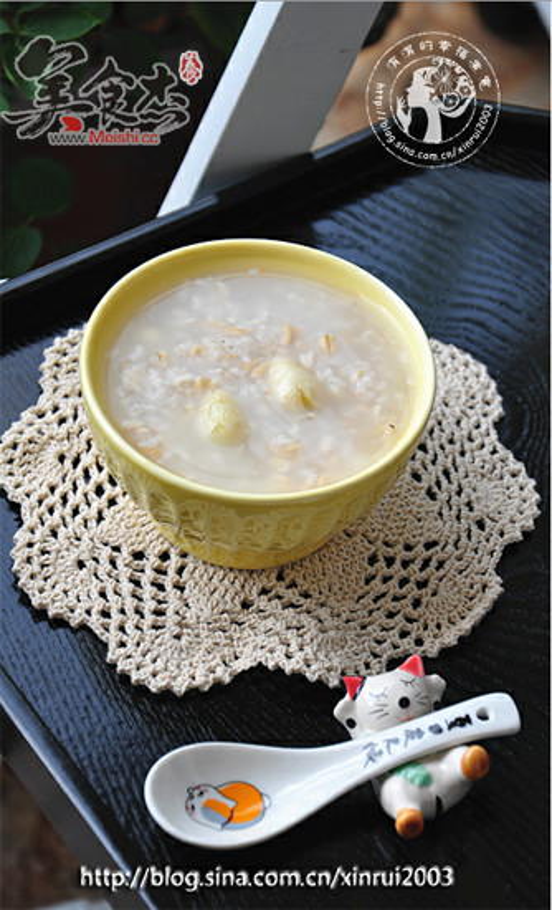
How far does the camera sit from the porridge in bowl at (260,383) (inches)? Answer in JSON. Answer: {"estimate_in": 21.4}
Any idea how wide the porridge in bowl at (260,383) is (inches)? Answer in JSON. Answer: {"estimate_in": 4.2}
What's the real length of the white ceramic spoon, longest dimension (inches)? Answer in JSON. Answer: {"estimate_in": 4.8}
